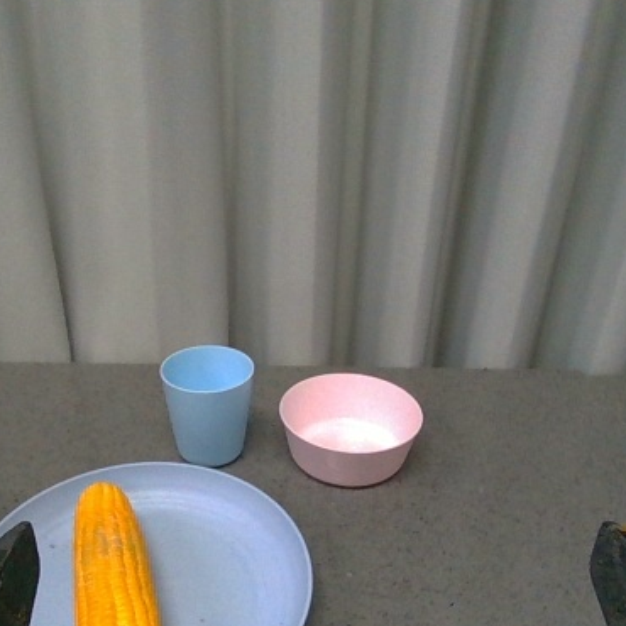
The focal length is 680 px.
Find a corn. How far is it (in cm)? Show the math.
Position in the image: (117, 618)
Edge pixels: (74, 591), (152, 581)
Size in the image = sqrt((152 - 74)**2 + (591 - 581)**2) = 79 px
True size ~ 4.6 cm
Depth = focal length * true size / size in the image = 680 * 4.6 / 79 = 39.6 cm
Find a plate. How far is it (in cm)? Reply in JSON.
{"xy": [230, 559], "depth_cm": 47.3}
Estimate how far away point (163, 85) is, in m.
0.580
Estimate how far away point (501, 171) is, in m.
0.641
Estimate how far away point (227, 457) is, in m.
0.576
